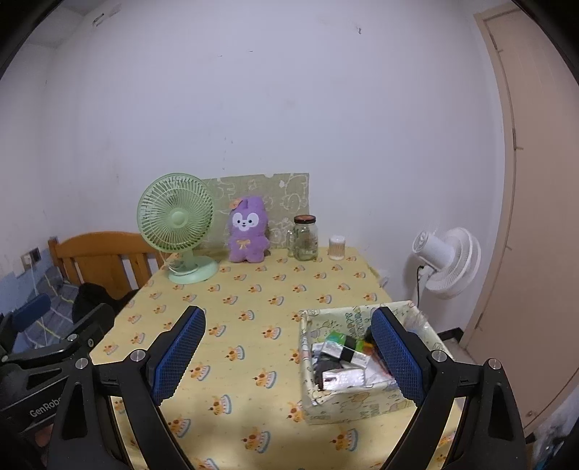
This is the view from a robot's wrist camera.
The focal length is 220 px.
Distance of the spot at (418,371) from the lens?
6.2 cm
Distance of the spot at (103,211) from the lens?
74.1 cm
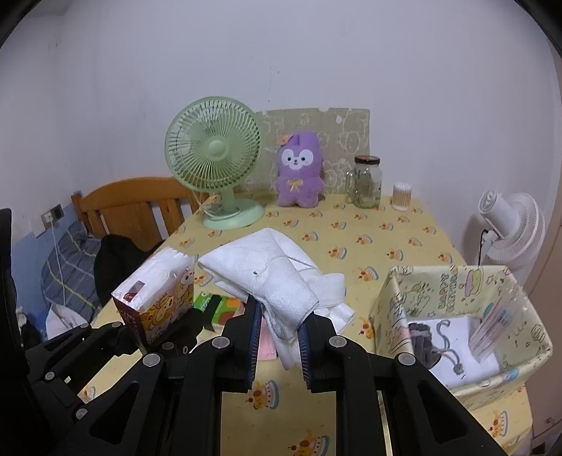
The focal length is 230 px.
Distance of the spot at (377,133) from the lens?
60.0 cm
Distance of the spot at (226,209) from the lens?
59.6 cm
